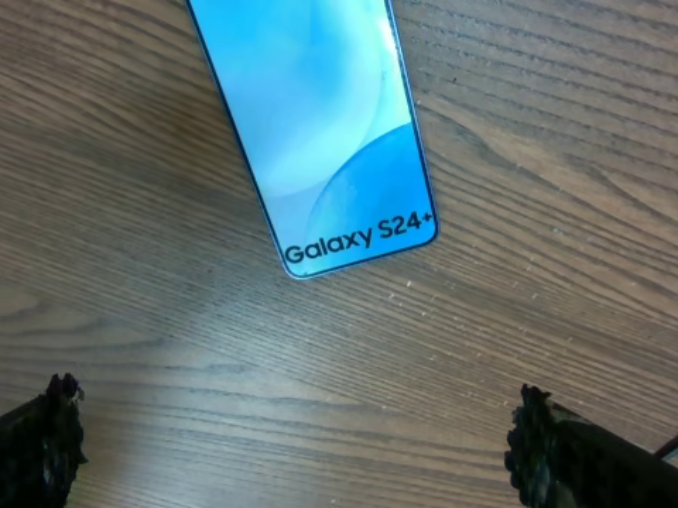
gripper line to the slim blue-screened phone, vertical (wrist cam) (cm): up 3
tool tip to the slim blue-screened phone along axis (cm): 13
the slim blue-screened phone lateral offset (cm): right 1
